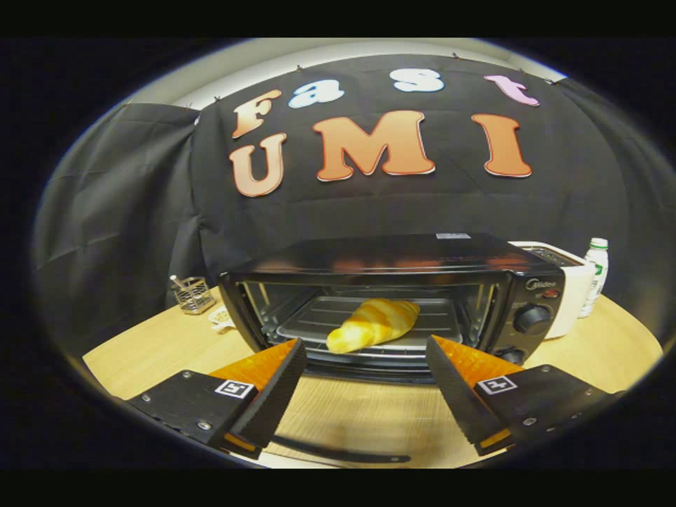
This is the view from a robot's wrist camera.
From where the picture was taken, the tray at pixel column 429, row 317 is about 11.5 in away.
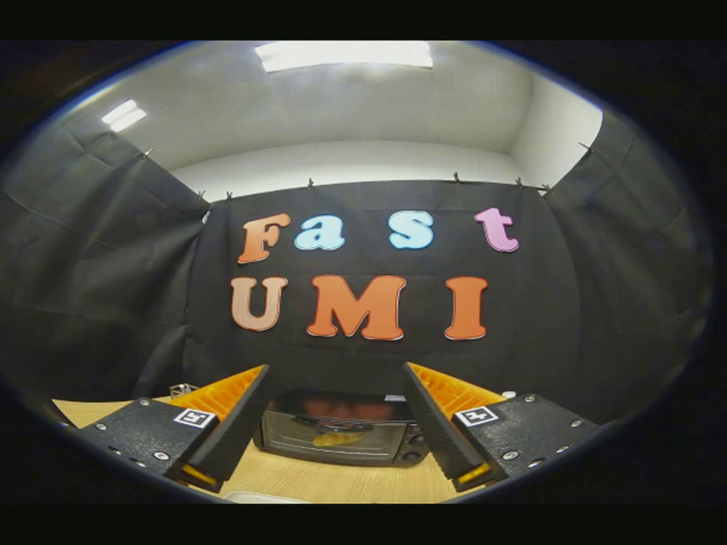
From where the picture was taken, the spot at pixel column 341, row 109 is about 71.9 in away.
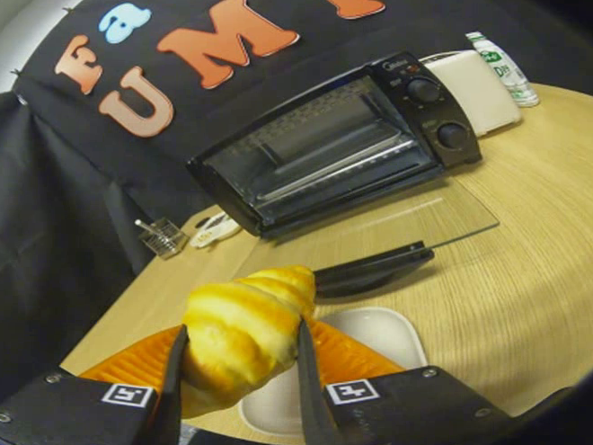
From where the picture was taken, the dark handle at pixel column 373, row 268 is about 9.8 in away.
